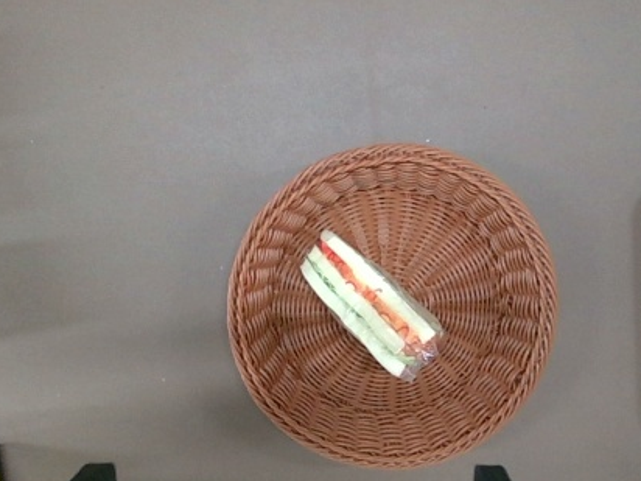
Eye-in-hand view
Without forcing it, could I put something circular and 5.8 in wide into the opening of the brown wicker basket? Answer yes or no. Yes.
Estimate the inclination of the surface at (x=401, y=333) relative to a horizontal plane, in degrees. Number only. 39
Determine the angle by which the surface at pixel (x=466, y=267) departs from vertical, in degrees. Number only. 89
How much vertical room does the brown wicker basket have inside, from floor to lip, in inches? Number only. 1.8
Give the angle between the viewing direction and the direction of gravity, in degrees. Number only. 4
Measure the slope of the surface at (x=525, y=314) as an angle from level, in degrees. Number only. 58
